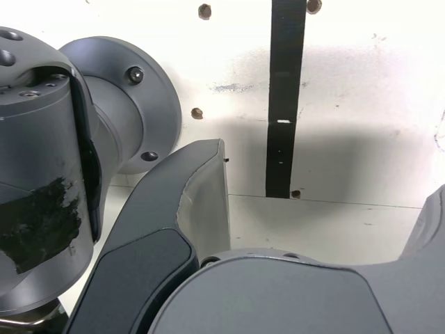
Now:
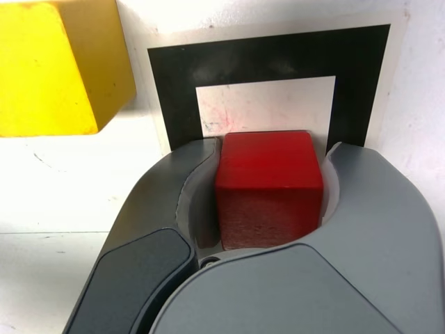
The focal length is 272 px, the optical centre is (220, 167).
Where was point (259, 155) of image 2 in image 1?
out of view
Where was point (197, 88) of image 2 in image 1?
out of view
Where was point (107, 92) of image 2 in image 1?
out of view
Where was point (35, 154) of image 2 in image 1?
[434, 135]
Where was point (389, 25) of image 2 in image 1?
out of view
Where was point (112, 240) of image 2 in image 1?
on the gripper
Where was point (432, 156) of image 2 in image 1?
out of view
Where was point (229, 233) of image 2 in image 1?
out of view
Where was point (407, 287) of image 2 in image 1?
out of view
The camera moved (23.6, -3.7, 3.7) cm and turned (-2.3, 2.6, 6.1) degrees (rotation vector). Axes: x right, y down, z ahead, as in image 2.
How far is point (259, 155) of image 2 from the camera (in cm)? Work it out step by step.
Match in image 1: out of view, so can't triangulate
Depth by eye ≈ 11.5 cm
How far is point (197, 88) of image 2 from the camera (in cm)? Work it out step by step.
Match in image 1: out of view, so can't triangulate
Depth by eye ≈ 12.3 cm
